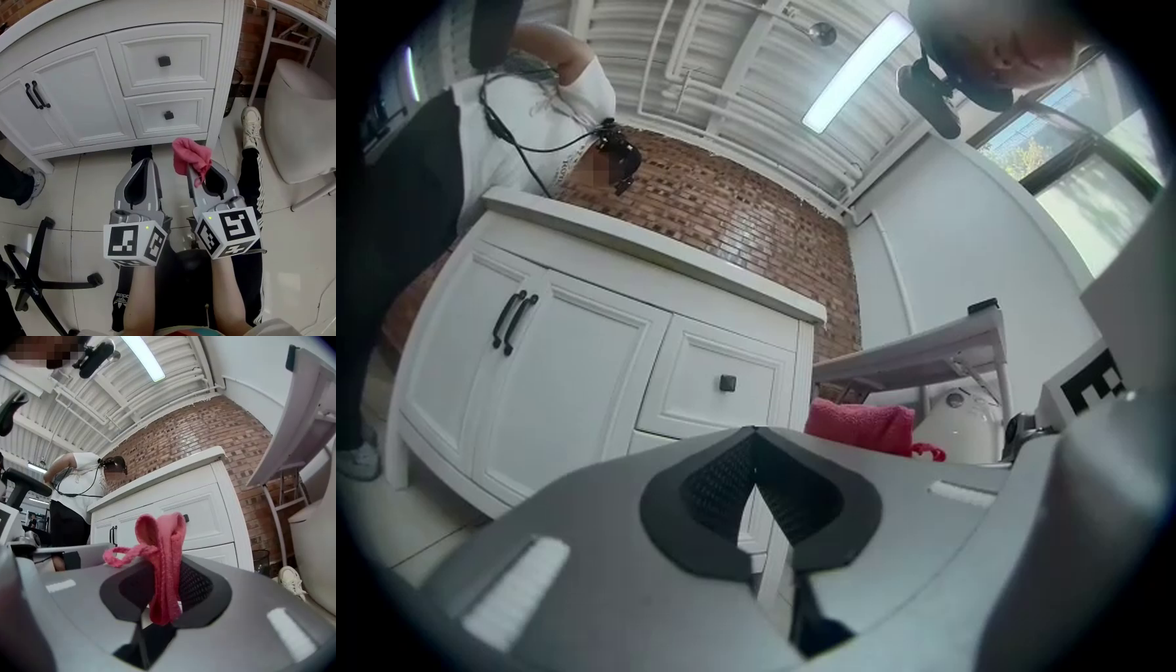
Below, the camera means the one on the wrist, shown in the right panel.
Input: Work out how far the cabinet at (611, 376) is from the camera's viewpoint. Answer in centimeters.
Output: 29.2 centimeters
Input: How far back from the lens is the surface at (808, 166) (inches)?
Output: 70.9 inches
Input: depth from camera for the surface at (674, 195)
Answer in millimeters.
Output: 1084 millimeters
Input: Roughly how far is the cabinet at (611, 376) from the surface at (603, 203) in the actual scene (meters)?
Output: 1.174 meters
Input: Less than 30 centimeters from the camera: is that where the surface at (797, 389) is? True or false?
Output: false
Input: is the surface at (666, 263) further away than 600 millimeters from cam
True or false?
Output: false
